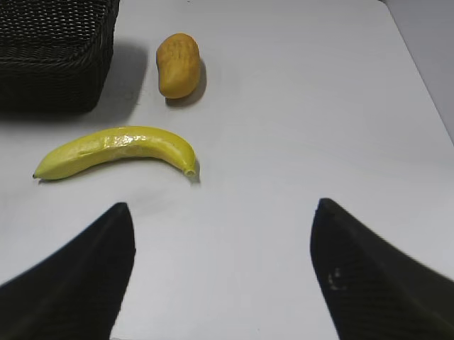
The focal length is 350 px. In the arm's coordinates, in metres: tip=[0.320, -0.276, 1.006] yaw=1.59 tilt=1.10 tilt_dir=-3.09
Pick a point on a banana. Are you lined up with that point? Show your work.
Banana: pixel (117, 156)
Going straight down, the gripper lands: below the image
Error right in the image ≈ -0.136 m
Error up in the image ≈ 0.207 m
Image right, in the arm's axes = (cos(yaw), sin(yaw)) = (cos(1.59), sin(1.59)) = (-0.019, 1.000)
Image up, in the arm's axes = (-sin(yaw), cos(yaw)) = (-1.000, -0.019)
Move = error right × image right + error up × image up = -0.136 × (-0.019, 1.000) + 0.207 × (-1.000, -0.019) = (-0.204, -0.140) m
Goal = tip + move = (0.320, -0.276) + (-0.204, -0.140) = (0.116, -0.416) m
Distance to move = √((-0.204)² + (-0.140)²) = 0.247 m
Lined up (within 0.02 m)? 0.247 ≥ 0.02, so no
